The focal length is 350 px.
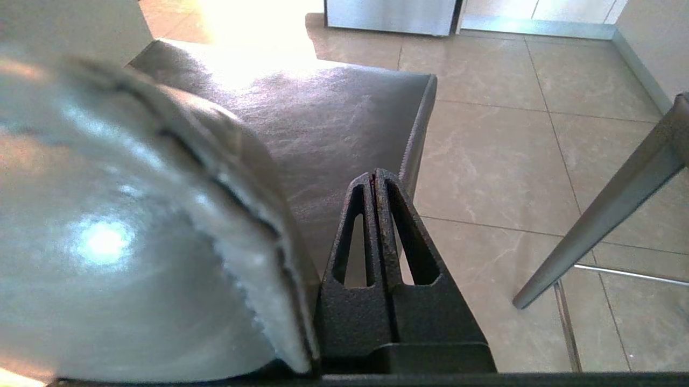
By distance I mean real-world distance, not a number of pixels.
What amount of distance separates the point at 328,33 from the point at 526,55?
1.05 m

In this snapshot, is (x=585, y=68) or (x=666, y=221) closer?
(x=666, y=221)

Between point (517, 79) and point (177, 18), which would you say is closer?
point (517, 79)

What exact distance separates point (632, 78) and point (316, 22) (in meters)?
1.64

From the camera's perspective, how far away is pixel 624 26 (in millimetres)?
1682

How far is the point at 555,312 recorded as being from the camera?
33.75 inches

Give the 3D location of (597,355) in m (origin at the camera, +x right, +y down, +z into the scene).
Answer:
(0.572, 0.369, 0.789)

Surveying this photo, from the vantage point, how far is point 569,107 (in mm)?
1437

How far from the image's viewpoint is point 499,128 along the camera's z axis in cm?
135.4

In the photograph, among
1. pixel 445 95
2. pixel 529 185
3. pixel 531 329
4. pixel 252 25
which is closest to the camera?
pixel 531 329

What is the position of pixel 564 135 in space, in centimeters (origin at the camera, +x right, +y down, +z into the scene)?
(82.5, -22.8, 131.7)

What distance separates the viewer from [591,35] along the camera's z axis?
5.719ft

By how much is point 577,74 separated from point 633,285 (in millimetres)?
1106

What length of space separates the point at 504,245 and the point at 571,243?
0.38 meters

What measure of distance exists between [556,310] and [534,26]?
149.9 cm

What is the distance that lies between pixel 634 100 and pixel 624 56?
1.316 feet

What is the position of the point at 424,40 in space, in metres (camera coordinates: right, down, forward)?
(0.405, -0.820, 1.837)

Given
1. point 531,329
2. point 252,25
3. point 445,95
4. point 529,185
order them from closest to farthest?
point 531,329 < point 529,185 < point 445,95 < point 252,25

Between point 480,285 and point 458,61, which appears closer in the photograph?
point 480,285

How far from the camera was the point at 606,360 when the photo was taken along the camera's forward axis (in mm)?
779

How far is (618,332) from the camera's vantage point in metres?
0.82

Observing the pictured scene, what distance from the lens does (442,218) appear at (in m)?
1.06

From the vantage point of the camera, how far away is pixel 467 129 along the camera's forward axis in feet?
4.44
